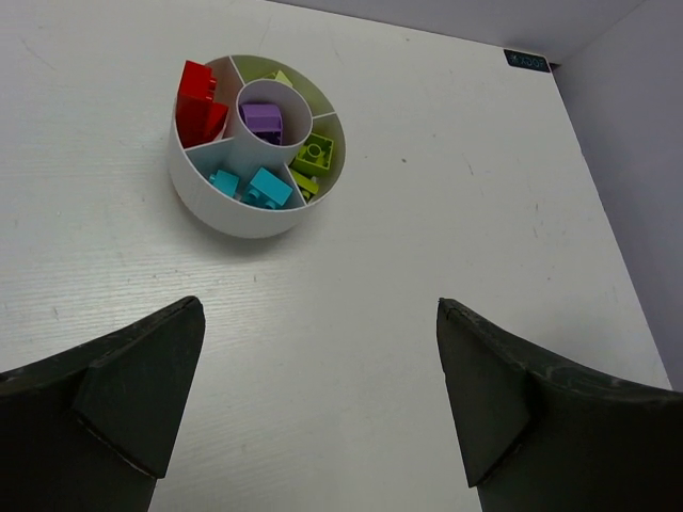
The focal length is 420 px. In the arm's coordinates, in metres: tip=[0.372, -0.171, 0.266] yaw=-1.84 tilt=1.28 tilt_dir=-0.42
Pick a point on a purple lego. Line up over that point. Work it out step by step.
Purple lego: pixel (261, 117)
Spot straight below the gripper: (199, 371)
Gap right in the image: about 0.011 m
Gap up in the image: about 0.195 m
Image right, in the arm's axes = (cos(yaw), sin(yaw)) = (cos(-1.84), sin(-1.84)) = (-0.266, -0.964)
Image up, in the arm's axes = (-sin(yaw), cos(yaw)) = (0.964, -0.266)
Move = gap right * image right + gap up * image up = 0.011 * (-0.266, -0.964) + 0.195 * (0.964, -0.266) = (0.185, -0.062) m
Target = tip + move = (0.372, -0.171) + (0.185, -0.062) = (0.557, -0.233) m
Length of the move = sqrt(0.185^2 + (-0.062)^2) = 0.195 m
Lined up to begin with (within 0.02 m)? 0.195 >= 0.02, so no
